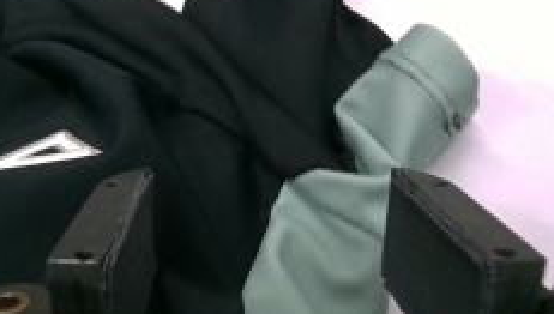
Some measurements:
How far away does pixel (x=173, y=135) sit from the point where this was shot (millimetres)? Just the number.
169
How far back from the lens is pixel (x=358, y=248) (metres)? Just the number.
0.132
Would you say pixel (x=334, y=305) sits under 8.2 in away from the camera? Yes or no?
yes
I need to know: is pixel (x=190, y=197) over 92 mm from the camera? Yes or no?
yes
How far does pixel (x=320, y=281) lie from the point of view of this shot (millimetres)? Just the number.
125
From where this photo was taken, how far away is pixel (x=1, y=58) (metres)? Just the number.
0.181
